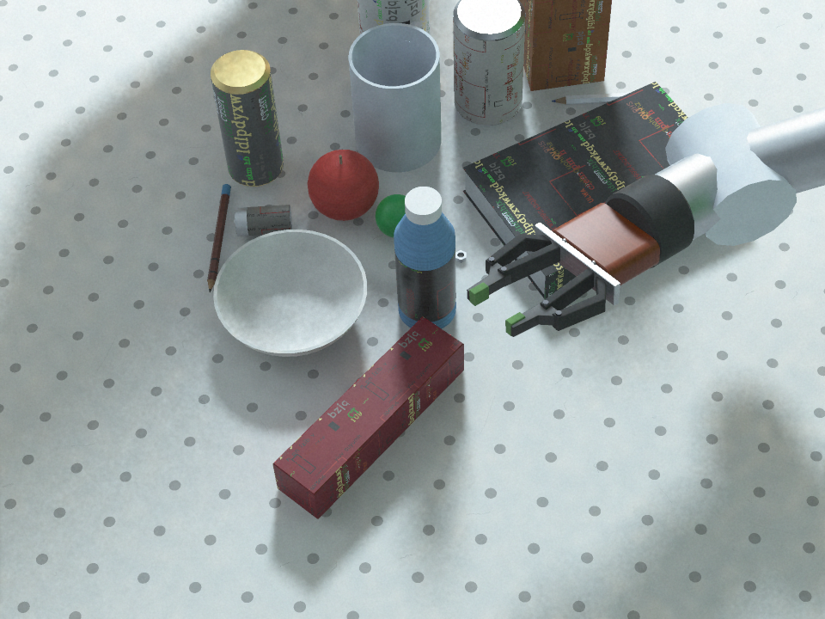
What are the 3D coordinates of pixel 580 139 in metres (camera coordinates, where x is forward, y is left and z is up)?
(1.502, -0.155, 0.157)

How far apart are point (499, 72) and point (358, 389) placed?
0.350 meters

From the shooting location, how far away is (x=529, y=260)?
1257mm

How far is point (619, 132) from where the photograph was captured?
150.5cm

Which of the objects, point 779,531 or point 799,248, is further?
point 799,248

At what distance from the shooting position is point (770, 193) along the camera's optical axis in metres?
1.294

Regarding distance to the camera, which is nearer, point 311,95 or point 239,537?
point 239,537

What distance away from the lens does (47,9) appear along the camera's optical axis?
65.85 inches

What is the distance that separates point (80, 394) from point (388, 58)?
42.2 cm

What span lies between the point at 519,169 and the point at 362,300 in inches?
8.02

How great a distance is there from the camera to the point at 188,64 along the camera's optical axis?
1.621 meters

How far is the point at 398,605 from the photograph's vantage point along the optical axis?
1271 mm

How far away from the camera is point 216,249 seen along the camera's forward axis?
1473 mm

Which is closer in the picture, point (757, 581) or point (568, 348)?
point (757, 581)

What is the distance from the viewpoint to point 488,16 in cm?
147.5

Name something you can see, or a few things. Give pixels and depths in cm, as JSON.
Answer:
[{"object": "can", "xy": [247, 117], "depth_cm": 144.3}, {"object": "pencil", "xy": [218, 235], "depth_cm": 148.2}]

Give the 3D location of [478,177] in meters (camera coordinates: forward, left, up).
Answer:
(1.479, -0.060, 0.120)

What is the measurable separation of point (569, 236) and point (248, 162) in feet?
1.187
